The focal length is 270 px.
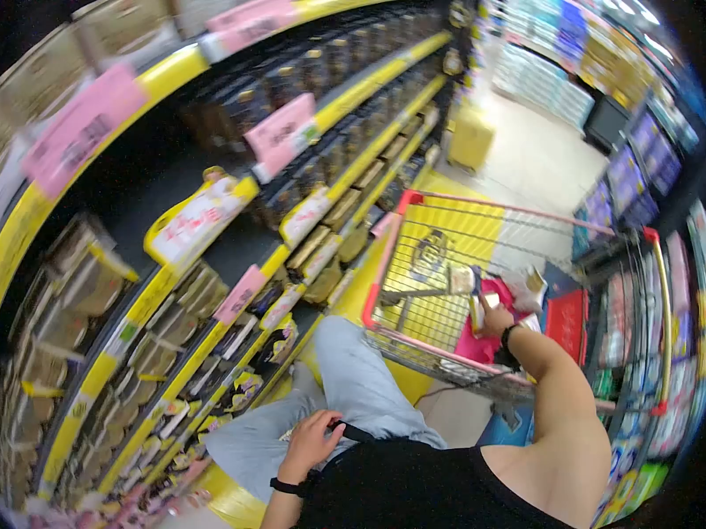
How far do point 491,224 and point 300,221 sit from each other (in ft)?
4.617

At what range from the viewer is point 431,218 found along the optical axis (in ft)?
4.821

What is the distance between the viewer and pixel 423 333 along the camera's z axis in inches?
29.83

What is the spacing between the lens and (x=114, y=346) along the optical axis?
0.288 m

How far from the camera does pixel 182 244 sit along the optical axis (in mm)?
353

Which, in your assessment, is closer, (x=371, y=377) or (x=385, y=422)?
(x=385, y=422)

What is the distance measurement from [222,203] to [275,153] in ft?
0.438

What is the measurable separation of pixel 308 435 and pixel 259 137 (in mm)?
535

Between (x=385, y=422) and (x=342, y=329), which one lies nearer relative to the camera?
(x=385, y=422)

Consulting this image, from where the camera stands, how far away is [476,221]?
5.027 feet

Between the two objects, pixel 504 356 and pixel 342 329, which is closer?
pixel 504 356

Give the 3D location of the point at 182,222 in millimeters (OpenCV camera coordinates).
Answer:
(-252, -61, 342)

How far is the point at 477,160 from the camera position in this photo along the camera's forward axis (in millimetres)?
1467

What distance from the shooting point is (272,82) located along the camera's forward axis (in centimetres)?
36.4

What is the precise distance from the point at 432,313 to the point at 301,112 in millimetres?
645

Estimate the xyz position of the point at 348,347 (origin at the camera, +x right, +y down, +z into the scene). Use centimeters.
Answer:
(-0.7, 20.8, 65.9)

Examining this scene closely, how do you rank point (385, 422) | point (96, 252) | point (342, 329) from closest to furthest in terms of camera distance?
point (96, 252)
point (385, 422)
point (342, 329)

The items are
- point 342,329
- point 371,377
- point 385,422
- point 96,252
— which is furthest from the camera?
point 342,329

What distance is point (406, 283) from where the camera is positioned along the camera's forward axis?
80.8 cm

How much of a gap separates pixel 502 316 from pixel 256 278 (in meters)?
0.620

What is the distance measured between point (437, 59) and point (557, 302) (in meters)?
1.021

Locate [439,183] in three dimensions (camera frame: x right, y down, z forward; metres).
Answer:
(0.528, -0.477, 1.511)

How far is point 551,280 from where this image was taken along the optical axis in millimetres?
1177
